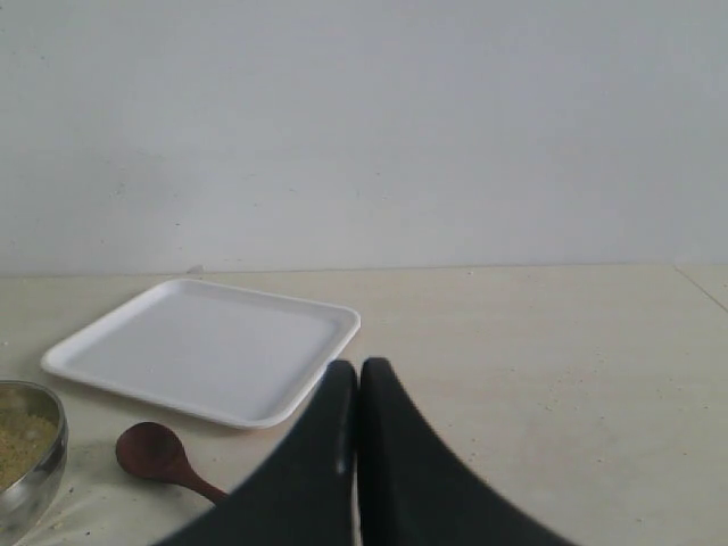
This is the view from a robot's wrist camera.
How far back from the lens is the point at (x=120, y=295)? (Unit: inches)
~25.9 in

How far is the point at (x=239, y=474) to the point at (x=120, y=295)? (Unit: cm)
~34.1 cm

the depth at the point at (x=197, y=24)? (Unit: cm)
~58.7 cm

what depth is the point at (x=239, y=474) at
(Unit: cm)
~39.8 cm

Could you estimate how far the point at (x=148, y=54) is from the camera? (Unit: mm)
~600 mm

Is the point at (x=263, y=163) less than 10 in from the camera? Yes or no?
no

